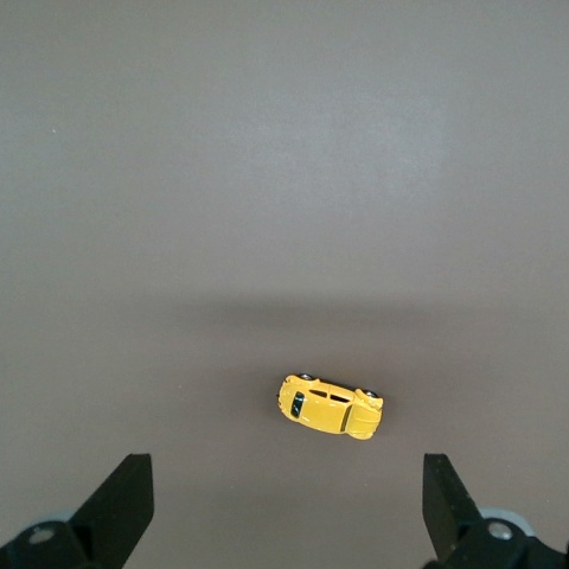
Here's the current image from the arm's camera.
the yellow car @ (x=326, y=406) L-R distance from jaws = 0.02m right
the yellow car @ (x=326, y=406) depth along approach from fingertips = 0.27m
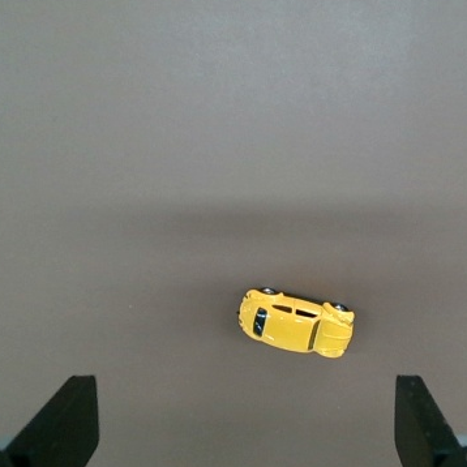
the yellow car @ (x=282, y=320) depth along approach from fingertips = 0.27m
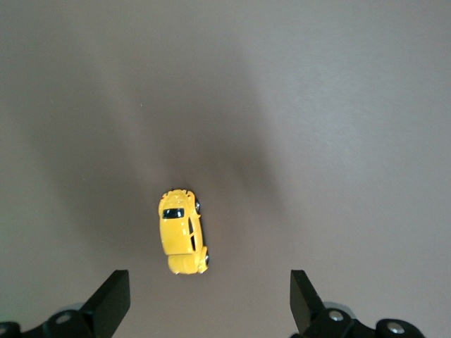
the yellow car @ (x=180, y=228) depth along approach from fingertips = 0.14m
